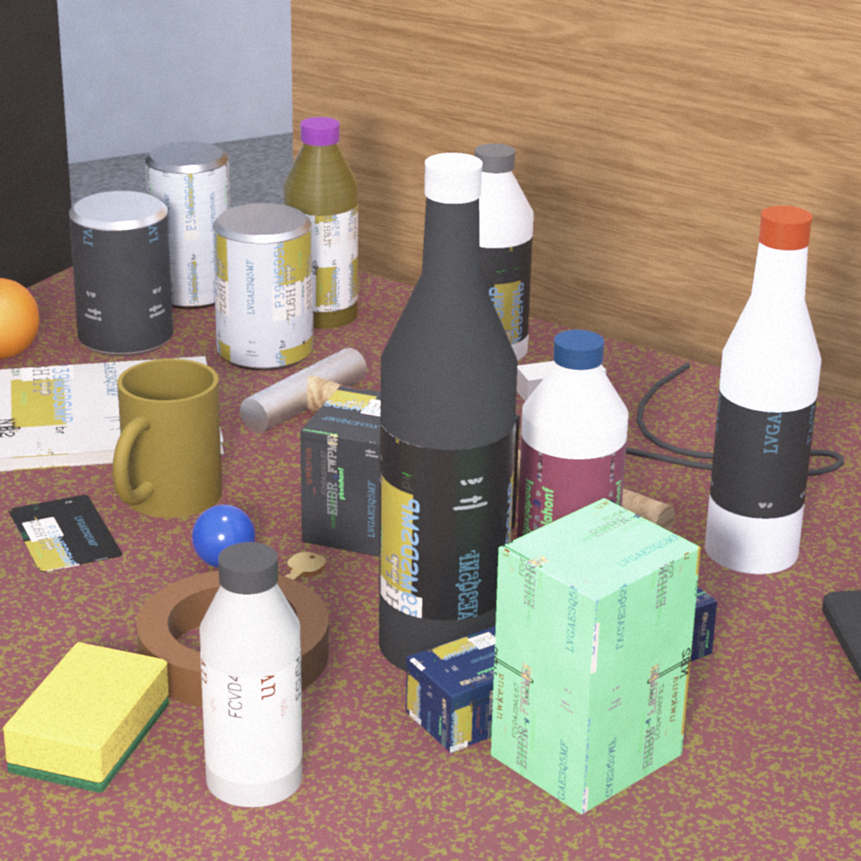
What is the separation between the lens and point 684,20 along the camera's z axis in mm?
1673

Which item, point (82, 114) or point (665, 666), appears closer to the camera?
point (665, 666)

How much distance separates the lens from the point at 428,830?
40.88 inches

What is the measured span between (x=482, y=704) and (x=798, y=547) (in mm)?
290

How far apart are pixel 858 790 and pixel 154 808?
375 mm

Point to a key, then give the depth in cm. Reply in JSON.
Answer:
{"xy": [306, 565], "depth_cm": 126.3}

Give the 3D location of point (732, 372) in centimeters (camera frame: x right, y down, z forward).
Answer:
(18.4, -3.5, 122.2)

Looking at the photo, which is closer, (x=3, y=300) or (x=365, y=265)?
(x=3, y=300)

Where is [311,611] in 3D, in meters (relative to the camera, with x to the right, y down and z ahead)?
(-0.070, 0.106, 1.178)

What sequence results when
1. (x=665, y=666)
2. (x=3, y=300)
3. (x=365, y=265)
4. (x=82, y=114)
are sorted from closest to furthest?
(x=665, y=666)
(x=3, y=300)
(x=365, y=265)
(x=82, y=114)

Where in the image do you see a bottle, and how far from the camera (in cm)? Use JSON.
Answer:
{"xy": [571, 436], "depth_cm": 119.8}

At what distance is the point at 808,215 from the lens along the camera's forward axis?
119.0 cm

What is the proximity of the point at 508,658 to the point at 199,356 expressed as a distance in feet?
1.76

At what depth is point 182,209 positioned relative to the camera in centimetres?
157.6

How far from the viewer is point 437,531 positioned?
1.12m

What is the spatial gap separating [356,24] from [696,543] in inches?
29.55

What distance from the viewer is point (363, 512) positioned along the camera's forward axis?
1.27 metres

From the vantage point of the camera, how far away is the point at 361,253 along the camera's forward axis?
195.6cm

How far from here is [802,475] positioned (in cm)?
125.0
